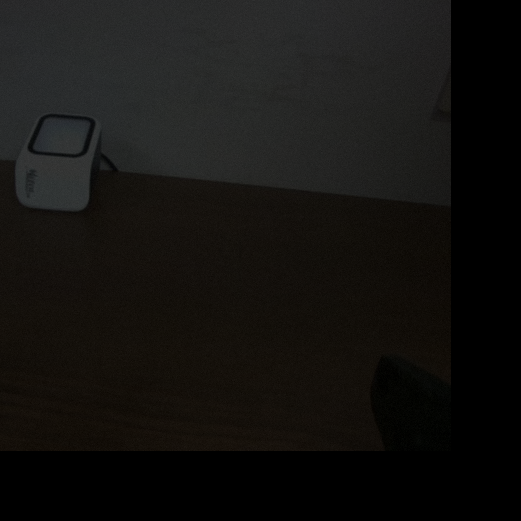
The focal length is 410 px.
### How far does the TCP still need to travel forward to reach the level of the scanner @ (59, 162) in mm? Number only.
396

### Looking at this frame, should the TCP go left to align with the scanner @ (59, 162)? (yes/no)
yes

